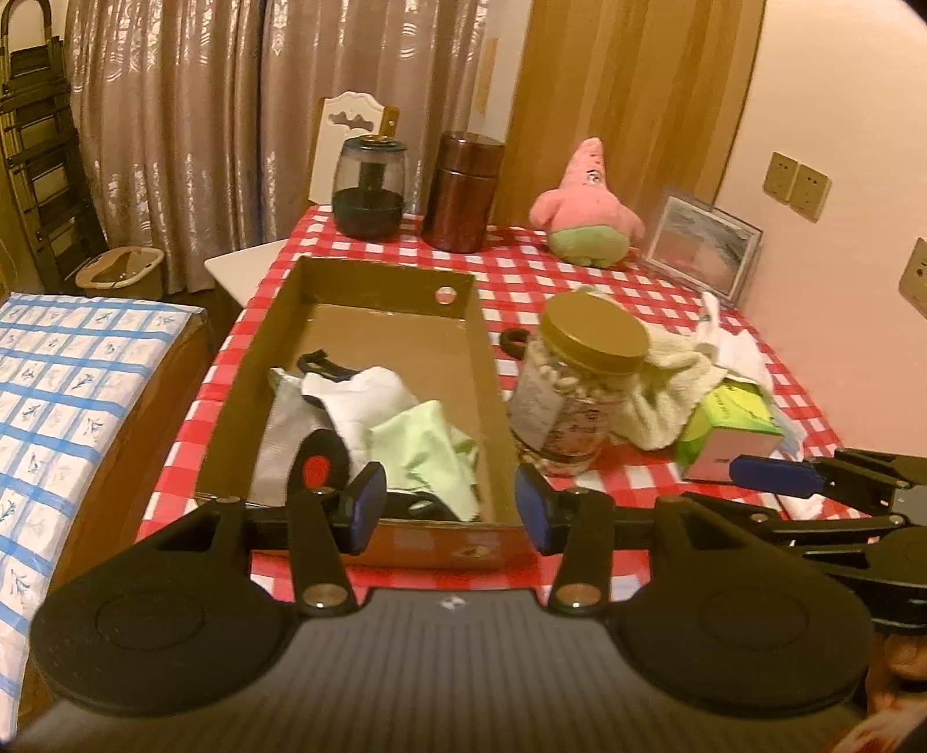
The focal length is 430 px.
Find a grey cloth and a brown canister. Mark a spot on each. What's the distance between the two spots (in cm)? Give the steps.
Grey cloth: pixel (278, 440), depth ≈ 32.0 cm
Brown canister: pixel (463, 191), depth ≈ 64.8 cm
Offset across the image ≈ 37.1 cm
Depth offset = 64.8 - 32.0 = 32.8 cm
Distance = √(offset across the image² + depth offset²) = √(37.1² + 32.8²) = 49.5 cm
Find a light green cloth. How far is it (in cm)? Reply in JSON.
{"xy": [429, 452], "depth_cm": 31.6}
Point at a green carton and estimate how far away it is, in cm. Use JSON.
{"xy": [730, 423], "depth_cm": 32.8}
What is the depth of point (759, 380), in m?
0.359
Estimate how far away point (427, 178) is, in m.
1.554
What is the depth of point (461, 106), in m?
1.370
